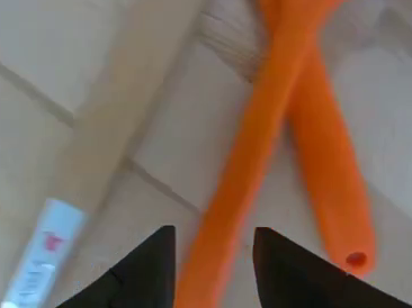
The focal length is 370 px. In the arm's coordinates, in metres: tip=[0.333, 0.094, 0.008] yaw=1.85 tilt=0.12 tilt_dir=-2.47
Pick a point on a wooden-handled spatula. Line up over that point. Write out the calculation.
Wooden-handled spatula: at (117, 109)
Spot straight below the gripper: (215, 221)
Error right in the image ≈ -0.033 m
Error up in the image ≈ 0.038 m
Image right, in the arm's axes = (cos(yaw), sin(yaw)) = (cos(1.85), sin(1.85)) = (-0.276, 0.961)
Image up, in the arm's axes = (-sin(yaw), cos(yaw)) = (-0.961, -0.276)
Move = error right · image right + error up · image up = -0.033 · (-0.276, 0.961) + 0.038 · (-0.961, -0.276) = (-0.027, -0.042) m
New position = tip + move = (0.333, 0.094) + (-0.027, -0.042) = (0.306, 0.052) m
Length of the move = √((-0.027)² + (-0.042)²) = 0.050 m
Already lined up (within 0.02 m)? 0.050 ≥ 0.02, so no
